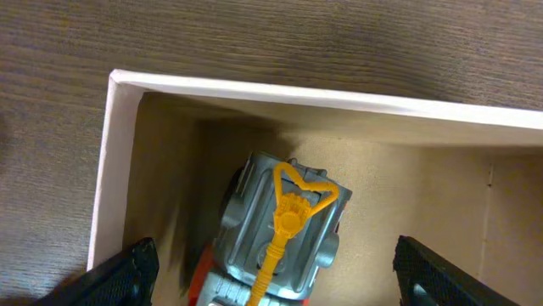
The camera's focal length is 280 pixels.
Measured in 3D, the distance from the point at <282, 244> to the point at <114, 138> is 6.5 centimetres.
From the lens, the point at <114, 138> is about 8.0 centimetres away.
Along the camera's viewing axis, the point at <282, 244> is 9.8 centimetres out.
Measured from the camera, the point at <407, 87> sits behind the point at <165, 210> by 5.4 centimetres.
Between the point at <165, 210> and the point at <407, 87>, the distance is 16.0 centimetres.
